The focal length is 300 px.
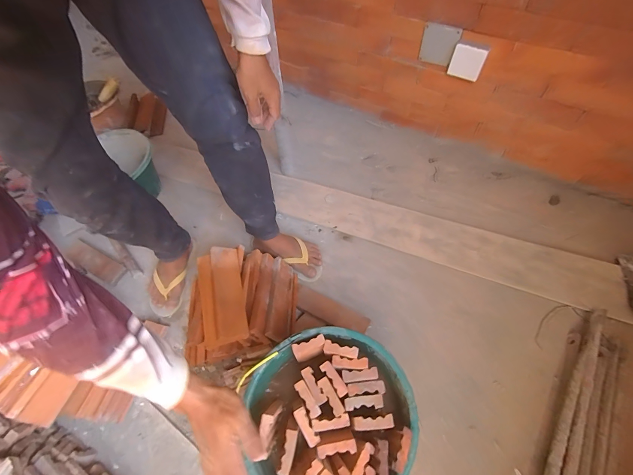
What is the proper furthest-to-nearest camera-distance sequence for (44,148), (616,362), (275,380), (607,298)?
(607,298) > (616,362) > (275,380) > (44,148)

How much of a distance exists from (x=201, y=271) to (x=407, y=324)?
0.548 metres

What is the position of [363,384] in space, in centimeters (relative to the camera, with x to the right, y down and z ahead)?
(8.2, 25.7, 51.5)

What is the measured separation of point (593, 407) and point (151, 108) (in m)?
1.684

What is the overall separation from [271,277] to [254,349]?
6.94 inches

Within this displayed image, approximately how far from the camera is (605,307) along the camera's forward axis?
75.9cm

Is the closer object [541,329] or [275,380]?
[275,380]

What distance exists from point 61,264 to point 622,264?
3.954ft

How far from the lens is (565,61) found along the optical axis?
2.302 ft

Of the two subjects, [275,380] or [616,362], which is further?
[616,362]

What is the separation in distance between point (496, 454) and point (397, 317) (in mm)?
342

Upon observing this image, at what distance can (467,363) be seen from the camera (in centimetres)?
72.9

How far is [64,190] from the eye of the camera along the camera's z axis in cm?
49.7

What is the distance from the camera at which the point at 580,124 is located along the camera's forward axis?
79.9cm

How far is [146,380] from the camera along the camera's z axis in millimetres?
350

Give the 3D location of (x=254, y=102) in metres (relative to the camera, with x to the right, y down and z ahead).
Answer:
(-0.110, -0.240, 0.524)

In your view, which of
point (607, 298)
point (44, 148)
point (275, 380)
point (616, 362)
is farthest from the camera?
point (607, 298)

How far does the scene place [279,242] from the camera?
2.816 feet

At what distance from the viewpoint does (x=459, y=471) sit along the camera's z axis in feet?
2.052

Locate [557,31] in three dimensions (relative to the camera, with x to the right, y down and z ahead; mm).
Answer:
(548, -469, 671)

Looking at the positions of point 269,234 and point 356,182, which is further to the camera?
point 356,182

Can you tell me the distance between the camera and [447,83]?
2.989 ft

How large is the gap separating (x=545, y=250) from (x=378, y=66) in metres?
0.781
